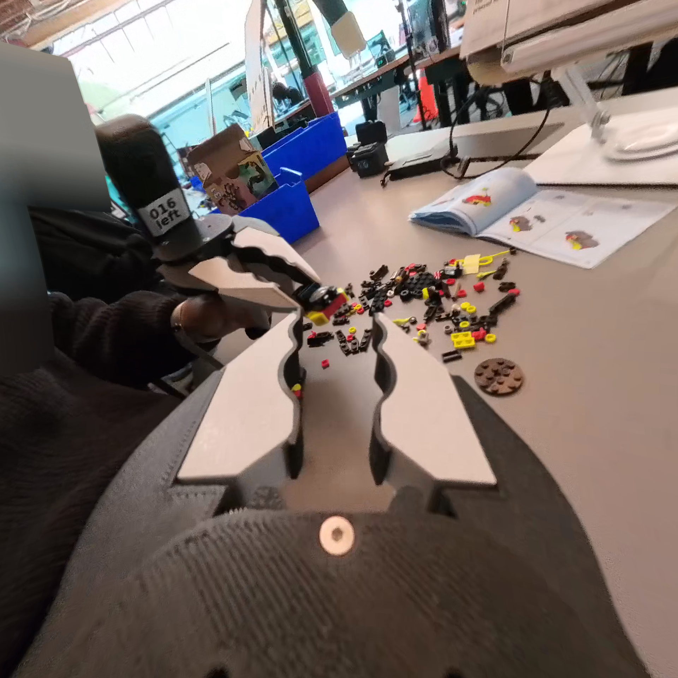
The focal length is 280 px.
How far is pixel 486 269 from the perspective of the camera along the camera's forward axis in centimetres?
30.3

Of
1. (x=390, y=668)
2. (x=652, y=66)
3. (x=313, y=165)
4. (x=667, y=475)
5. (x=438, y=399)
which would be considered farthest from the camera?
(x=652, y=66)

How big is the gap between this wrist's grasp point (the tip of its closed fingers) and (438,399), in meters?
0.082

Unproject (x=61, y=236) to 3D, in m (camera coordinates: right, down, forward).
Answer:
(-0.746, -0.277, 0.765)

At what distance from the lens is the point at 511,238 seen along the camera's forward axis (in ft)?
1.020

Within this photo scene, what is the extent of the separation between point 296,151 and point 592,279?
30.96 inches

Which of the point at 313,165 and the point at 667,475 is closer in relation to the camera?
the point at 667,475

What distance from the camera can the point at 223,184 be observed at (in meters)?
0.597

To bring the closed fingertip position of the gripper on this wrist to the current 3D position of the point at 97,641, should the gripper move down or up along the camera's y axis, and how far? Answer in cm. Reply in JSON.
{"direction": "down", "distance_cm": 5.6}

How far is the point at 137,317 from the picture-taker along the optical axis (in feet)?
1.110

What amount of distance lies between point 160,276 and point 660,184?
1.087 metres

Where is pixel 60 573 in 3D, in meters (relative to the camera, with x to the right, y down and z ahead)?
(-0.154, 0.130, 0.157)

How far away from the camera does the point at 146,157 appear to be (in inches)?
8.12

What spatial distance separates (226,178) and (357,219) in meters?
0.295

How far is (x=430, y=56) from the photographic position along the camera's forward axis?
171.6 centimetres

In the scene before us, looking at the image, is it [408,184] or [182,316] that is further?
[408,184]

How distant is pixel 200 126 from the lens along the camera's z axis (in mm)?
4728

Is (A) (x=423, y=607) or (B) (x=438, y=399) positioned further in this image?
(B) (x=438, y=399)

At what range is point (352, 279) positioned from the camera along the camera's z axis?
40.3 centimetres

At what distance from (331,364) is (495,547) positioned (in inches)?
10.17

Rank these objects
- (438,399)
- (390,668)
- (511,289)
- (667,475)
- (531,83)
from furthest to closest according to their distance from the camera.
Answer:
(531,83)
(511,289)
(667,475)
(438,399)
(390,668)

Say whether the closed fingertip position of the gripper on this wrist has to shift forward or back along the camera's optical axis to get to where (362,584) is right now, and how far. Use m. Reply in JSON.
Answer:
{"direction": "back", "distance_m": 0.108}

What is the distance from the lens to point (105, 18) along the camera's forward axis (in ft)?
13.327

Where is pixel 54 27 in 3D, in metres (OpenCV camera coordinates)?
(-3.678, -4.020, 3.674)

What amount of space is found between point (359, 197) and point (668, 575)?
65.2cm

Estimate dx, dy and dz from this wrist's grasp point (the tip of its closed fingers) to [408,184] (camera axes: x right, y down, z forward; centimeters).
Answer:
(13.6, -28.7, 40.3)

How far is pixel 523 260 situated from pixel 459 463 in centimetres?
29.4
